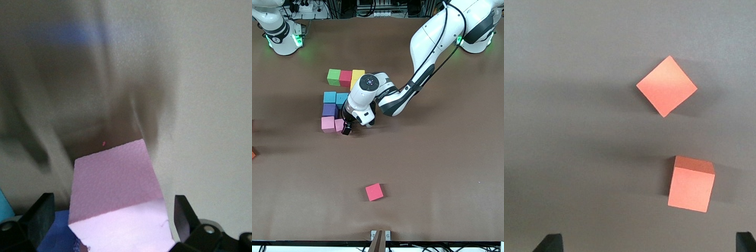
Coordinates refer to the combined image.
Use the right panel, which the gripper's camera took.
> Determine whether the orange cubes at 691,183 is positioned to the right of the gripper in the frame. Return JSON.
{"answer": true}
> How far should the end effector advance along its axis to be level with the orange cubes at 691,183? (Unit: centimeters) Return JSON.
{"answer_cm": 25.9}
